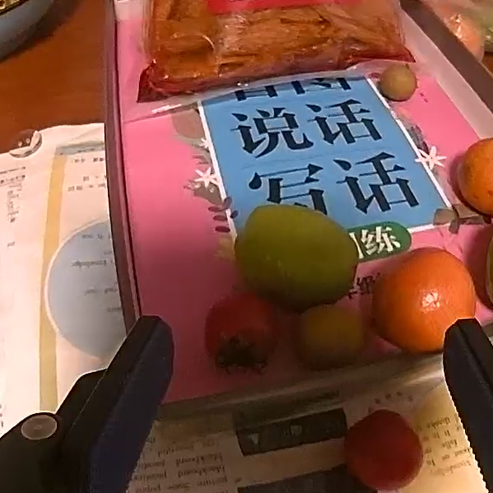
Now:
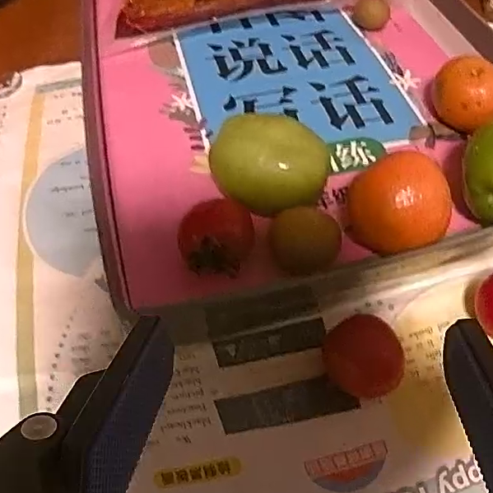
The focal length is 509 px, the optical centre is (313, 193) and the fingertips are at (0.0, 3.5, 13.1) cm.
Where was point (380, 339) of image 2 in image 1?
[399, 433]
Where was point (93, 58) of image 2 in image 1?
[115, 120]
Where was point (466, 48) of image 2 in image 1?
out of view
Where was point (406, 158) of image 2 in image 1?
[432, 258]
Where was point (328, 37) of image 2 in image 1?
[354, 108]
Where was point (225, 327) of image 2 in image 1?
[249, 417]
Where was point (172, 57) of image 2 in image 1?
[196, 126]
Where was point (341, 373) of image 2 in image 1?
[361, 465]
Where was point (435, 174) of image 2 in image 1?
[461, 273]
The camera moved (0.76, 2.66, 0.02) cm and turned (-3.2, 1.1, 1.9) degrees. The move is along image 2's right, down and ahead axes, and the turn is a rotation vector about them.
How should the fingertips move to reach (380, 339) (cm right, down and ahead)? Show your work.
Match in image 1: (399, 433)
Lens distortion: too large to triangulate
Depth ≈ 17.1 cm
Right of the camera ≈ 2.3 cm
Down from the camera ≈ 5.1 cm
Offset = (right, down, depth) - fingertips = (2.3, 5.1, 17.1) - (0.0, 3.5, 13.1) = (2.3, 1.6, 4.0) cm
Between the fingers? no
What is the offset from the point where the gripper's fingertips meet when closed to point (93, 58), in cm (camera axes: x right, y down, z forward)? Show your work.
Match in image 1: (115, 120)
Lens distortion: too large to triangulate
Depth ≈ 25.0 cm
Right of the camera ≈ -11.9 cm
Down from the camera ≈ -7.3 cm
Offset = (right, down, depth) - fingertips = (-11.9, -7.3, 25.0) - (0.0, 3.5, 13.1) = (-11.9, -10.8, 11.9) cm
Between the fingers? no
